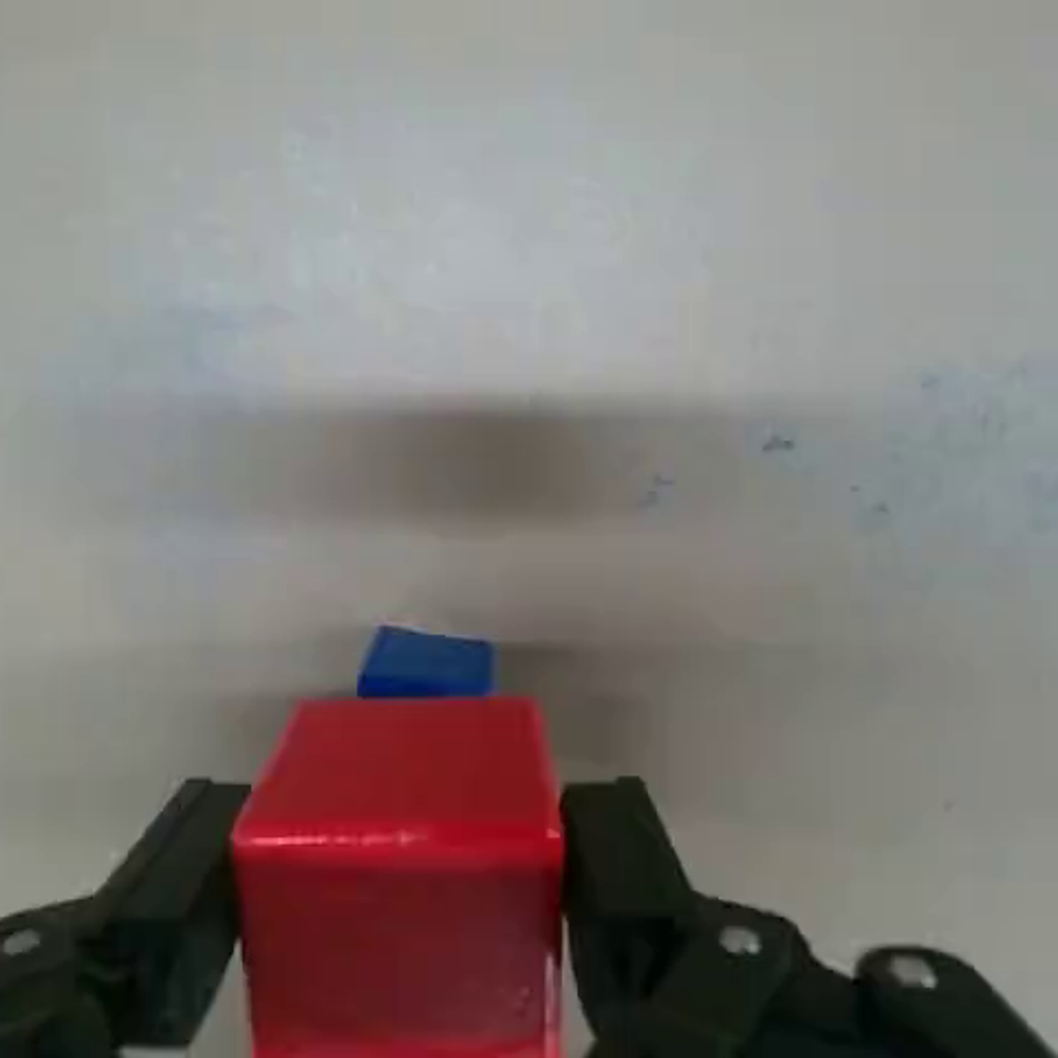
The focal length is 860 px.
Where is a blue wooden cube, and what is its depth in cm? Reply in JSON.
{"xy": [424, 662], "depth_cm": 20.9}
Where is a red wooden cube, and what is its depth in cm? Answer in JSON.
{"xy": [402, 891], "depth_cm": 11.8}
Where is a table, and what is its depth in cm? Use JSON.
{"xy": [463, 265], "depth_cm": 20.5}
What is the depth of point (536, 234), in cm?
20.4
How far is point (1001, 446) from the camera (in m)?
0.212
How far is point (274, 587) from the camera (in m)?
0.221
